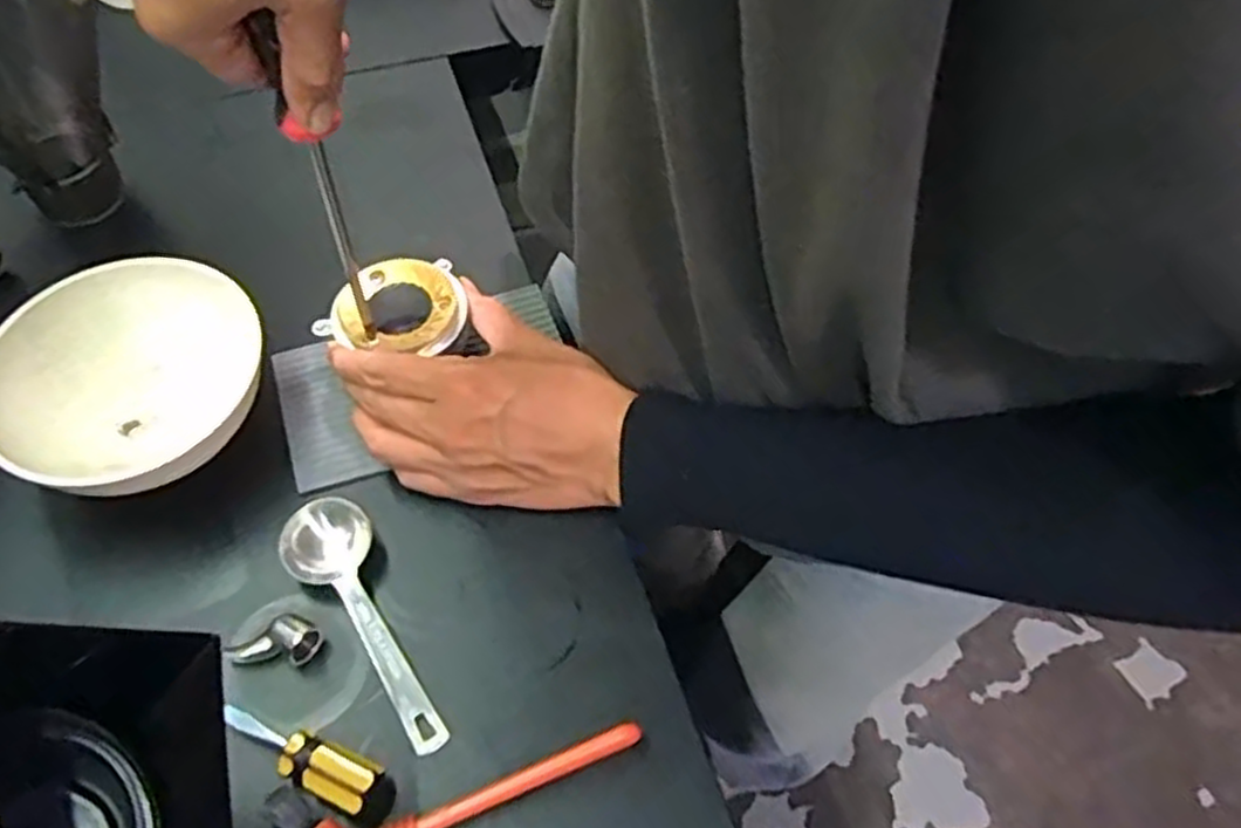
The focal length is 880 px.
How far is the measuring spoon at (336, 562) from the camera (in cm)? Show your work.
Opposite edges: (290, 516), (448, 740)
Real size across the line of sight: about 13.0 cm
Size in pixels = sqrt((448 - 290)^2 + (740 - 516)^2) = 274 px
Depth = focal length * real size / size in pixels = 880 * 13.0 / 274 = 41.8 cm
